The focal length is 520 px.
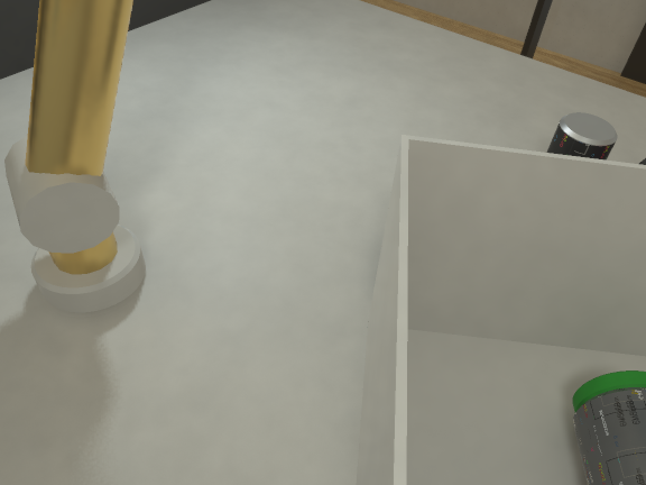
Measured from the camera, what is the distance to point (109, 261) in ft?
1.680

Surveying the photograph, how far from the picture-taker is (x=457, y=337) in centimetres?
50.6

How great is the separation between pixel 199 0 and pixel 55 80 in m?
0.743

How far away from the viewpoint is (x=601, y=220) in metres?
0.387

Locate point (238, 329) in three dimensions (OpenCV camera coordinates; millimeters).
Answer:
(-80, 83, 507)

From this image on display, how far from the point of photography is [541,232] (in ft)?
1.324

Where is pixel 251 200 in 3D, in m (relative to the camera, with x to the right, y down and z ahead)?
(-0.085, -0.051, 0.641)

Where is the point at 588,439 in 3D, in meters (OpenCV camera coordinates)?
(0.203, 0.151, 0.384)

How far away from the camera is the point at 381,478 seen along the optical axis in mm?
235

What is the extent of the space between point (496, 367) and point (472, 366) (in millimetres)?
23

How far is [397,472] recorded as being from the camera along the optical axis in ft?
0.650

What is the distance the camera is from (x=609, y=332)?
1.573 feet

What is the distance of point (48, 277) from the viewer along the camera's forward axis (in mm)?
498

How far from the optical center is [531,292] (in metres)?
0.453
